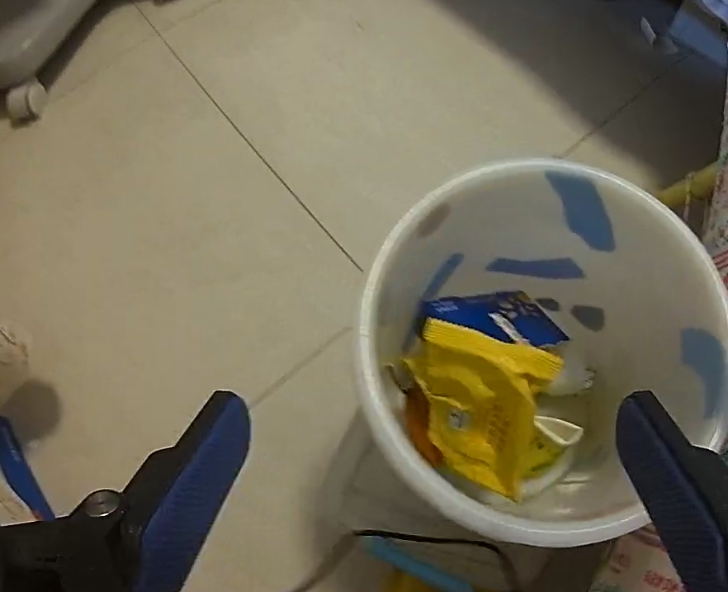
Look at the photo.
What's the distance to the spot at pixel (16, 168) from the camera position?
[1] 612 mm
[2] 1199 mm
[1]
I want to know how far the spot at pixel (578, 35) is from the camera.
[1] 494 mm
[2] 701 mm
[2]
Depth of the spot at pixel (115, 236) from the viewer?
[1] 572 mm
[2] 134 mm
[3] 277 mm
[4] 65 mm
[1]
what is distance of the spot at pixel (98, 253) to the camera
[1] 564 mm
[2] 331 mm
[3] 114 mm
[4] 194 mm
[1]
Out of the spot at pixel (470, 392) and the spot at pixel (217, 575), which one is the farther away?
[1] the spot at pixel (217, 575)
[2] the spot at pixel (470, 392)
[1]
